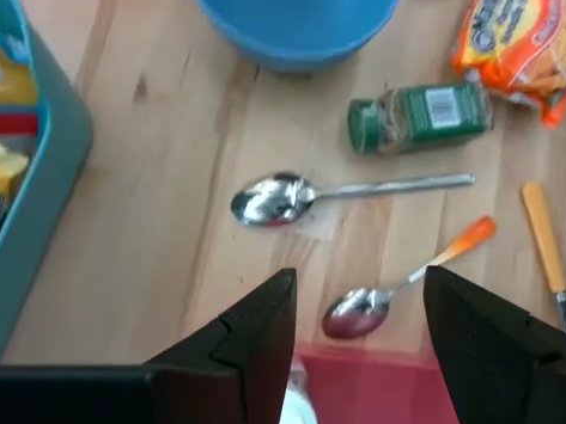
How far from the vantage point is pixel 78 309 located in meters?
0.294

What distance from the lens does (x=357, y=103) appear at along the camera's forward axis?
28.7 cm

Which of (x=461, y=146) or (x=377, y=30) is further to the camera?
(x=461, y=146)

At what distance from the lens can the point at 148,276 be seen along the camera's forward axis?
0.299m

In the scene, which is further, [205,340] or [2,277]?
[2,277]

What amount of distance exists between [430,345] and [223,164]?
220 mm

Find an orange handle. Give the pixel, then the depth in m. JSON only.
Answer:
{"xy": [454, 247], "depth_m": 0.303}

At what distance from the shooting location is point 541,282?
1.018ft

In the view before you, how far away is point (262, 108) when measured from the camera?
31.8 centimetres

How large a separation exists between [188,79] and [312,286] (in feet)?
0.629

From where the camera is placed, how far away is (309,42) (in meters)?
0.316

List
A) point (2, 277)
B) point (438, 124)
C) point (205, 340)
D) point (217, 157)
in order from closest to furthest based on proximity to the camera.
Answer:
point (205, 340), point (2, 277), point (438, 124), point (217, 157)

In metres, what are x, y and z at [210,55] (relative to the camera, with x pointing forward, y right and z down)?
(0.322, -0.058, -0.127)

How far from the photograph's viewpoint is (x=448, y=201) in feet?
1.036

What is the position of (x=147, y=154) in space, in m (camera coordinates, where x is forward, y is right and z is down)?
(0.310, -0.103, -0.044)

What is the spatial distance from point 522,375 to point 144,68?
1.082 feet

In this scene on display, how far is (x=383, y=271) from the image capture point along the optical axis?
12.07 inches

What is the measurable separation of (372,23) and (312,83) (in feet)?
0.233
